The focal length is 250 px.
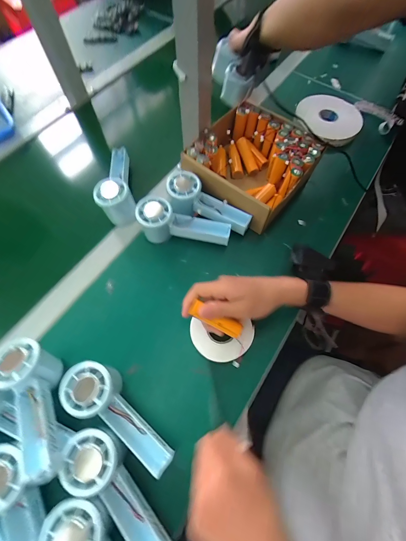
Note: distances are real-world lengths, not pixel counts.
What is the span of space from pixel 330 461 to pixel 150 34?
3.498 ft

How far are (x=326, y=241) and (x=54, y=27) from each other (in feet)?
2.156

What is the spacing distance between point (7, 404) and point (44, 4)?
63.2cm

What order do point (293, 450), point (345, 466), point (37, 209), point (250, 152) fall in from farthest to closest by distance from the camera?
point (37, 209) > point (250, 152) > point (293, 450) > point (345, 466)

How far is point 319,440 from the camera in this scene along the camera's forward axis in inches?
12.66

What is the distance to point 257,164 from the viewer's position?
0.479 m

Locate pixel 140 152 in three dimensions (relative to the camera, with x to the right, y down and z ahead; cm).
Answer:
(-17.3, -32.4, 67.7)

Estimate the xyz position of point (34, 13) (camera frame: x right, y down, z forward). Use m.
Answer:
(-0.299, -0.457, 0.438)

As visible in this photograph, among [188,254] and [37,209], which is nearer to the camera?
[188,254]

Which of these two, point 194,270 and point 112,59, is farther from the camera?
point 112,59

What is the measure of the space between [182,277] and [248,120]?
330mm

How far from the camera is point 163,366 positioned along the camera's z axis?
35.0 cm

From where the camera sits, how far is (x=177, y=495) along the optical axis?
29.1 centimetres

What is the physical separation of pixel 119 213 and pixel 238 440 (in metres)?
0.380

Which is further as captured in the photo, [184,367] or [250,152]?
[250,152]

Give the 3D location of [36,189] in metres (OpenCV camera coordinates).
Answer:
(-0.622, -0.304, 0.918)

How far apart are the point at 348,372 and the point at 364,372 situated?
4.4 cm

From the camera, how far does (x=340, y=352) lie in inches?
17.45

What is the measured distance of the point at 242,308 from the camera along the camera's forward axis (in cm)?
31.0

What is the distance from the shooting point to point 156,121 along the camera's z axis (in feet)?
1.949

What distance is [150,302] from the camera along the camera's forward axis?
38.4 centimetres

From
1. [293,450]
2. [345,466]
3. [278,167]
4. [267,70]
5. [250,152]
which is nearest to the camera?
[345,466]

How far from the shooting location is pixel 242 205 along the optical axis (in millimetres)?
402
